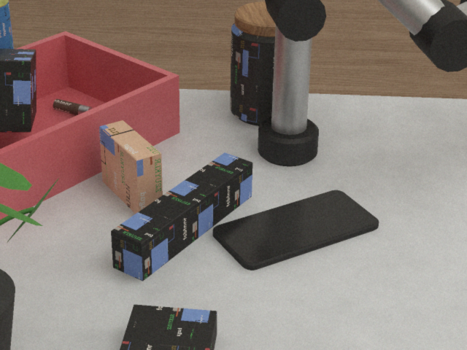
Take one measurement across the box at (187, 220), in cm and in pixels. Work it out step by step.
Real size ~ 5.5 cm
Edges: (166, 193), (199, 236)
Apparent size = sqrt((199 - 166)**2 + (236 - 193)**2) = 54 px
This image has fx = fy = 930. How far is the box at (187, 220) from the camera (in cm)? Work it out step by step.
Distance = focal length * real size / apparent size = 930 * 5.5 / 54 = 94.7 cm
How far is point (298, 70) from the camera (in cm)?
100.1
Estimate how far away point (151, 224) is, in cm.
86.5
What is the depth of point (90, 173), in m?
1.018
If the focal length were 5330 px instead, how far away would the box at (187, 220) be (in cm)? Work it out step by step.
Distance = focal length * real size / apparent size = 5330 * 5.5 / 54 = 542.9 cm
